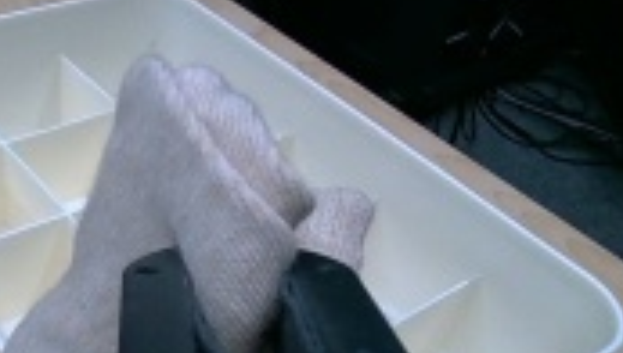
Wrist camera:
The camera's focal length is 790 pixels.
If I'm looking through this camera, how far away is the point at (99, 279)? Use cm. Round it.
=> I'd estimate 13 centimetres.
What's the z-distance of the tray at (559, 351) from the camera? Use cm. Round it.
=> 32 centimetres from the camera.
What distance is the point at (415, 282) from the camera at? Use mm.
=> About 369 millimetres.
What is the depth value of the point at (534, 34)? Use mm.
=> Close to 2368 millimetres.
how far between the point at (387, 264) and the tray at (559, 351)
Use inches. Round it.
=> Straight line: 3 inches.
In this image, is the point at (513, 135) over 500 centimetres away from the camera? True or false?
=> False.
